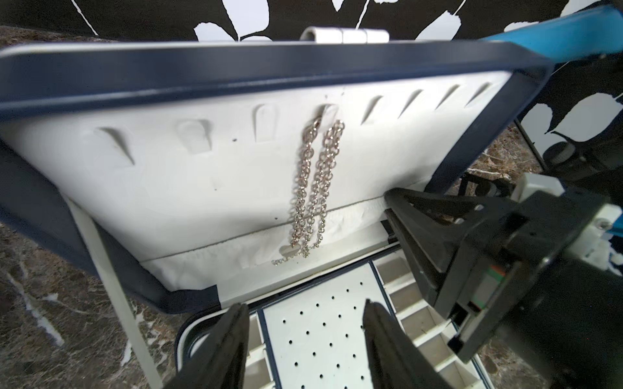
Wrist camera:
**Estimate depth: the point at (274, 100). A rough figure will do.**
0.08 meters

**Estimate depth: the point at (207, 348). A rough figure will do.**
0.07 meters

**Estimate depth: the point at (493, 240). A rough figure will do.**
0.11 meters

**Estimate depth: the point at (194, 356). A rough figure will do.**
0.07 meters

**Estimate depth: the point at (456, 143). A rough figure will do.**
0.16 meters

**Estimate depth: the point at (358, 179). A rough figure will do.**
0.15 meters

